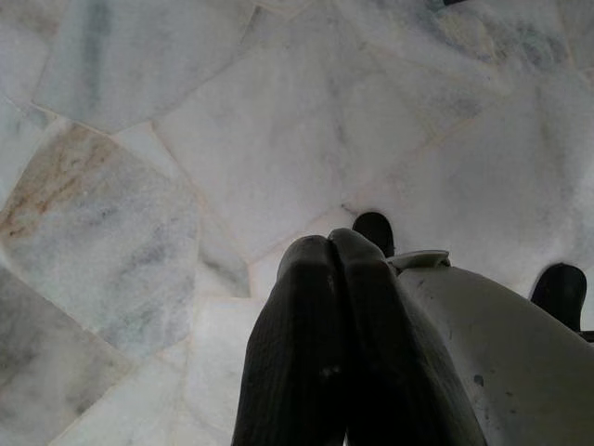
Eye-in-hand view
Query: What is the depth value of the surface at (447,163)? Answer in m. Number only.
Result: 0.615
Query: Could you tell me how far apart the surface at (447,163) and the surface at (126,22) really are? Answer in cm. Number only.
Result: 61.3
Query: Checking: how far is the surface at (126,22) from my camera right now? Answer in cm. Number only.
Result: 66.8
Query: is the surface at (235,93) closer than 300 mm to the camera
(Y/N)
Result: N
